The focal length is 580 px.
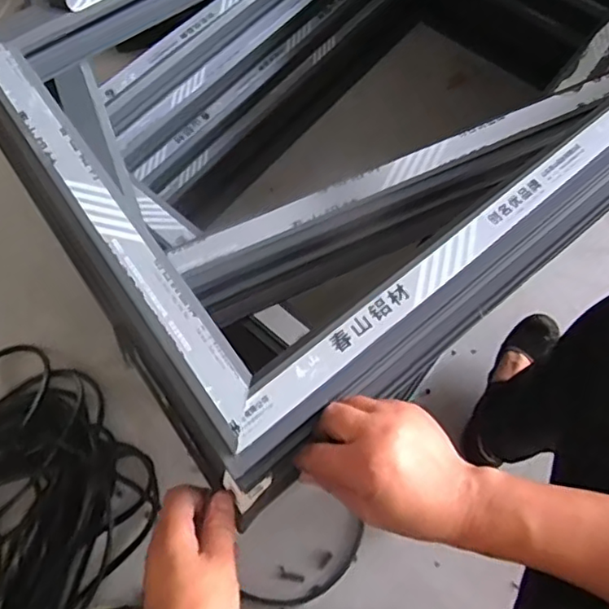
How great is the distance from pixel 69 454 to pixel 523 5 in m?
1.11

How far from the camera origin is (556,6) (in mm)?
987

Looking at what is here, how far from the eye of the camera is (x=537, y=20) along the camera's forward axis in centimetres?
103.3

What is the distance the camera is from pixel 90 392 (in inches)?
38.76

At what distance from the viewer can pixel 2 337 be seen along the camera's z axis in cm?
105.8

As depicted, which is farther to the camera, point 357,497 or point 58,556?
point 58,556

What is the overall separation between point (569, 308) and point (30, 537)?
0.91m

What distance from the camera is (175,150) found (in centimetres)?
87.4

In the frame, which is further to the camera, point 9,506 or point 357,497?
point 9,506

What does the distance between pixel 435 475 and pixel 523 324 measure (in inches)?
21.51

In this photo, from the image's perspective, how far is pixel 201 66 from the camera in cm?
78.0

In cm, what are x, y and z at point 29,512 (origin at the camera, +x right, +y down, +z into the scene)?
(-39.9, 29.1, 94.4)

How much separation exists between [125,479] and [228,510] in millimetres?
515

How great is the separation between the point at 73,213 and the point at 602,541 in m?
0.46

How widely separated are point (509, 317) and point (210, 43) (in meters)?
0.64

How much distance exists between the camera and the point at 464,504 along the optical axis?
0.42m

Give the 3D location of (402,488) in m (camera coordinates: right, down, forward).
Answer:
(0.067, 0.117, 0.411)

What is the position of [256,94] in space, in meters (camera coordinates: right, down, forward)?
(-0.082, -0.365, 0.952)

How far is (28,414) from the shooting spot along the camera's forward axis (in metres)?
0.96

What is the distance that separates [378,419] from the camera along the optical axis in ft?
1.40
